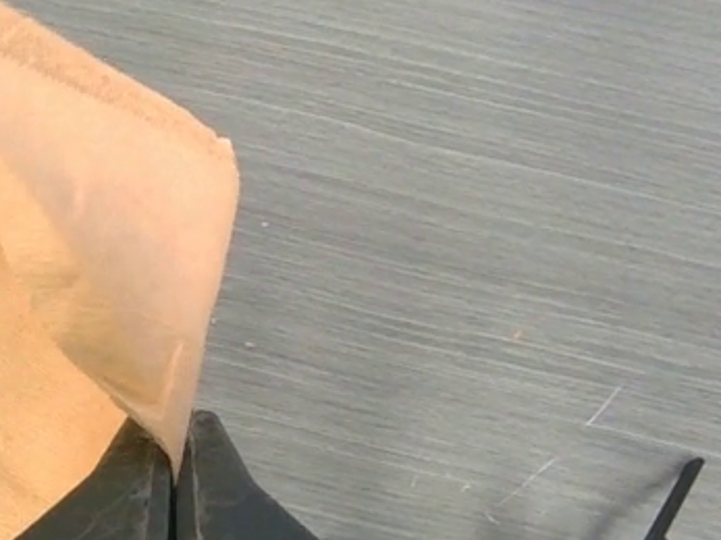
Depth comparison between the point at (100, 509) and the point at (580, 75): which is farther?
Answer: point at (580, 75)
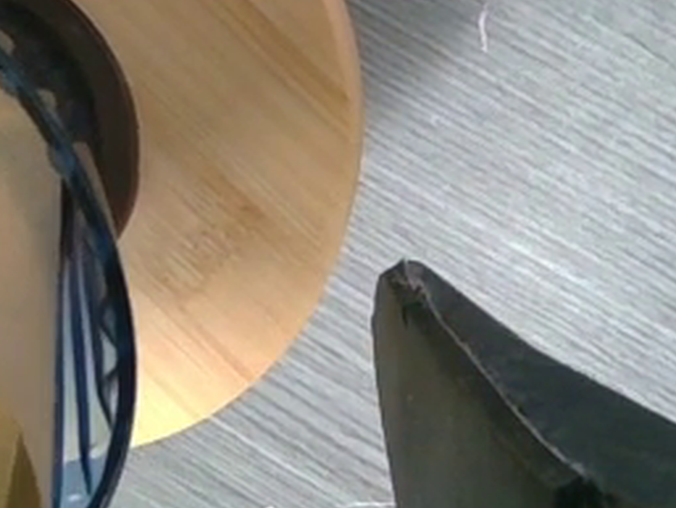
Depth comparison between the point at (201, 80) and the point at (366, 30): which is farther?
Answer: point at (366, 30)
